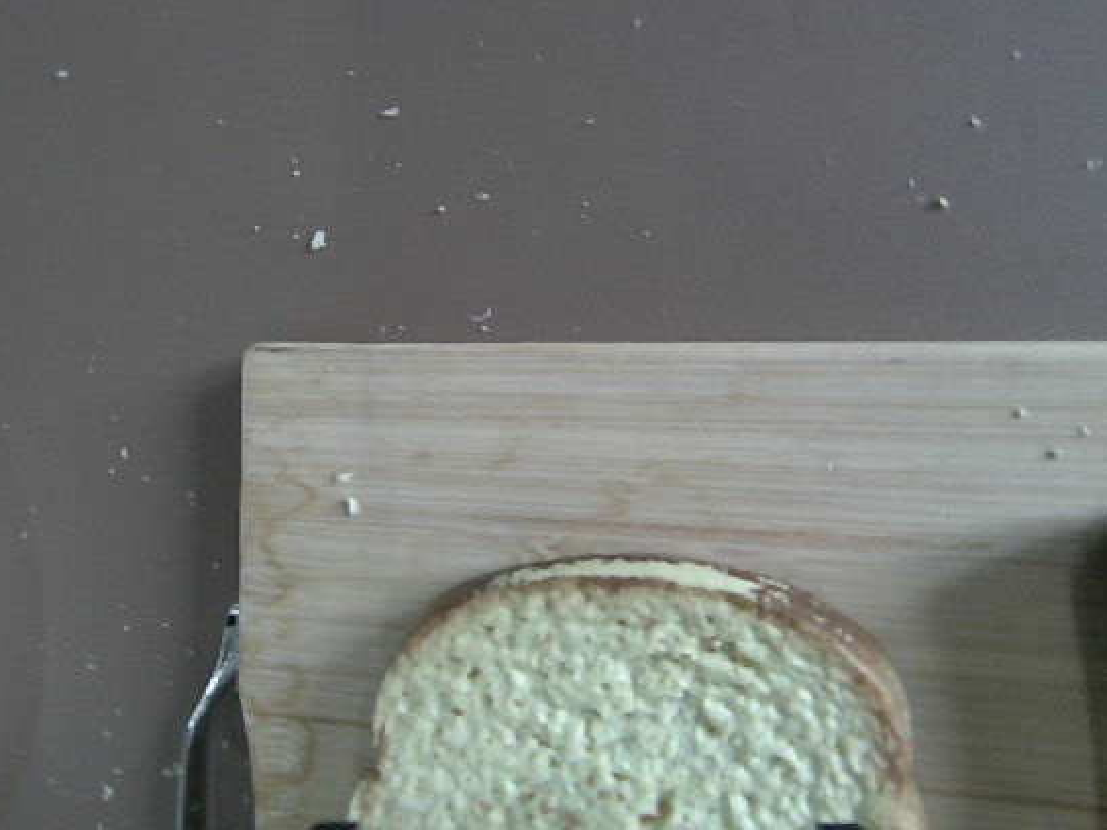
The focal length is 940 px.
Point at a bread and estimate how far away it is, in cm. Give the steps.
Pixel: (618, 692)
Endpoints: (380, 693), (902, 693)
Apparent size = 902 − 380 = 522 px
Real size ≈ 10.0 cm
Distance from the camera = focal length × real size ÷ apparent size = 940 × 10.0 ÷ 522 = 18.0 cm
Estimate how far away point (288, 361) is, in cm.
22.0
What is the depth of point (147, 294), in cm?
25.1
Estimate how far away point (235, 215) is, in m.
0.245
